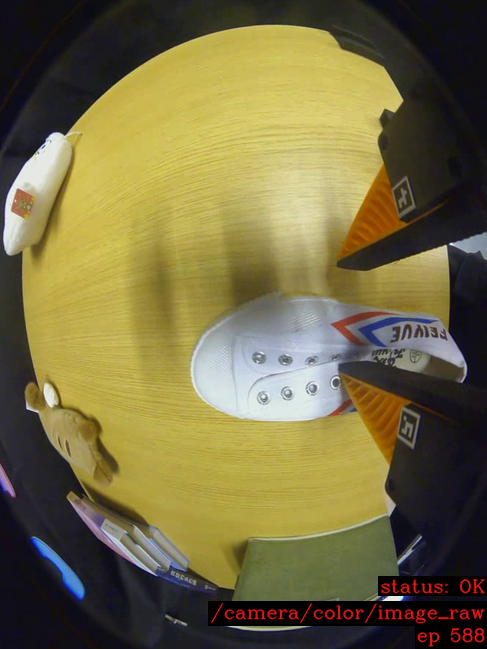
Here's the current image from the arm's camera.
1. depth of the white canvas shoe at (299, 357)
roughly 134 mm
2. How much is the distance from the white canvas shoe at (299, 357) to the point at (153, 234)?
roughly 163 mm
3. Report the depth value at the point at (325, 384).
roughly 138 mm
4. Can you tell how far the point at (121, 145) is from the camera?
roughly 158 mm
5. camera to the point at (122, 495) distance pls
roughly 316 mm
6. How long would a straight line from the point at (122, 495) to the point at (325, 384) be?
roughly 477 mm
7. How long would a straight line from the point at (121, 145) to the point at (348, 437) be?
roughly 393 mm
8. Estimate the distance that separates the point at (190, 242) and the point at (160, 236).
roughly 33 mm
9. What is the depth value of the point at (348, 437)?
roughly 199 mm
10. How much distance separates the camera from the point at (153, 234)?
roughly 179 mm
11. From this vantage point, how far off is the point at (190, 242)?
roughly 176 mm
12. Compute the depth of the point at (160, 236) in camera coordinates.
roughly 179 mm
